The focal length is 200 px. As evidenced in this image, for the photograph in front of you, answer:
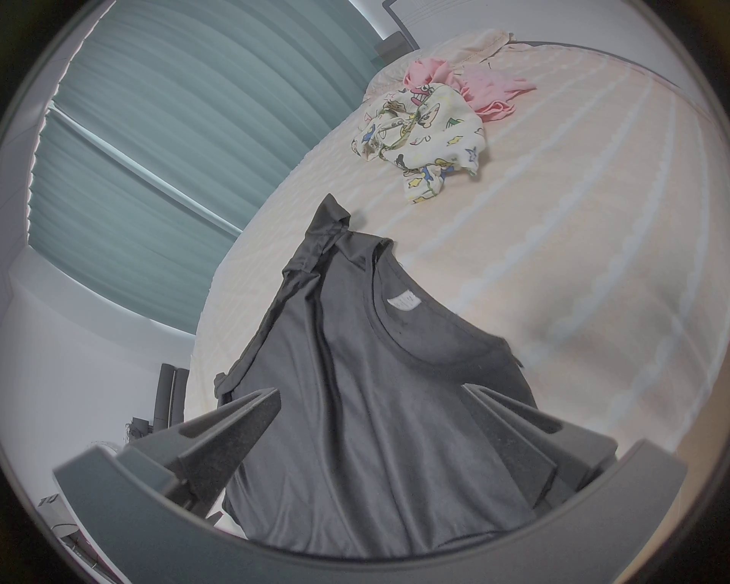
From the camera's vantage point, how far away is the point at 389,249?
23.9 cm

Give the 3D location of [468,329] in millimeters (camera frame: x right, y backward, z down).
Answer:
(90, -156, 32)

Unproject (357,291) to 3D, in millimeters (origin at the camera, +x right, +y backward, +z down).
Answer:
(-9, -251, 0)

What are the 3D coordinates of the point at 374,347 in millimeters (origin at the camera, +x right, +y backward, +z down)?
(11, -202, 58)

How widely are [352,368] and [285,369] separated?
13.5 cm

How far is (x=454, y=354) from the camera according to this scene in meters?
0.153

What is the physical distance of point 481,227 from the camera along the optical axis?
183 millimetres

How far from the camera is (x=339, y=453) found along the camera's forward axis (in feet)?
0.549

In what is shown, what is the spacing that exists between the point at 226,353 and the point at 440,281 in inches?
22.77

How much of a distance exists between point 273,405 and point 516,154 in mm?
352

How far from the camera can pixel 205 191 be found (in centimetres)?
110.9

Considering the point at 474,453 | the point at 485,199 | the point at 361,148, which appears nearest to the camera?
the point at 474,453

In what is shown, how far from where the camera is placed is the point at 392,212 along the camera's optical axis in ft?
0.911

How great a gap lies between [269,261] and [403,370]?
48.4cm

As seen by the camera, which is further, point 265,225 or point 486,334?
point 265,225

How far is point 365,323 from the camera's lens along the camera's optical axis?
0.222 meters

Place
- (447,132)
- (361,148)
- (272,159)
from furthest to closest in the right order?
(272,159) → (361,148) → (447,132)

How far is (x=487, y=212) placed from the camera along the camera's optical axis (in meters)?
0.185

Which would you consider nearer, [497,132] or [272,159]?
[497,132]

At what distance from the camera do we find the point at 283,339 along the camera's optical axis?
31.3 centimetres

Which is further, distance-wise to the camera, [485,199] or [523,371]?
[485,199]

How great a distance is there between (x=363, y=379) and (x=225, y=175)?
1632mm

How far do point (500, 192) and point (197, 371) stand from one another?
107.1 centimetres
